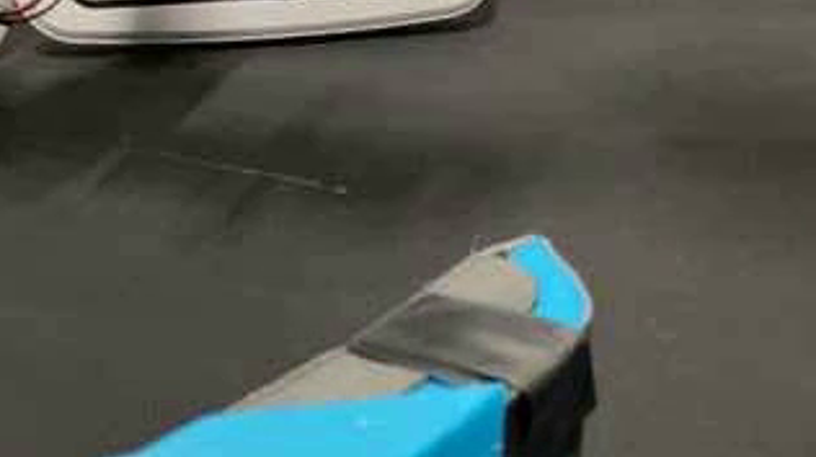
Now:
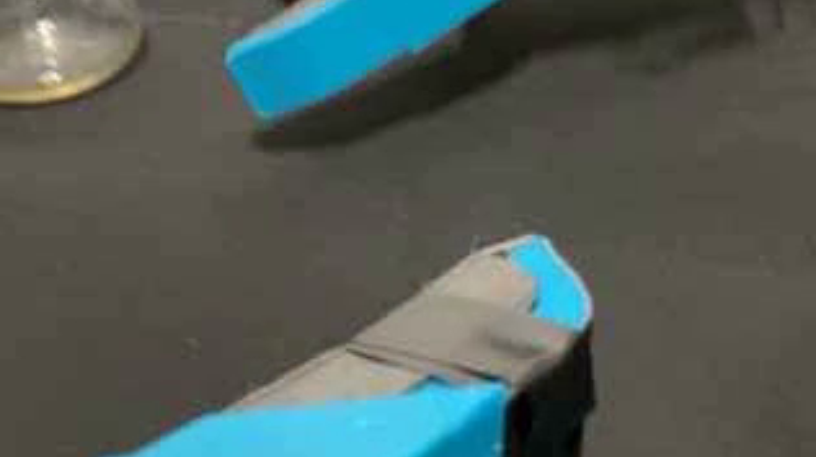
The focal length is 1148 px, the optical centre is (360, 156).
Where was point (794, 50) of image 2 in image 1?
out of view
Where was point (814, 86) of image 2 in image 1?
out of view
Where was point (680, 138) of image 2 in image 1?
out of view
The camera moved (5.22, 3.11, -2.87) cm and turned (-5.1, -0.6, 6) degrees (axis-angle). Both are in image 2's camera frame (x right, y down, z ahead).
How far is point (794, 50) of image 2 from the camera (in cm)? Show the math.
Match in image 1: out of view, so can't triangulate
Depth ≈ 42.4 cm
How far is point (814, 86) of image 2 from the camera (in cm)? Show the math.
Match in image 1: out of view, so can't triangulate
Depth ≈ 39.8 cm
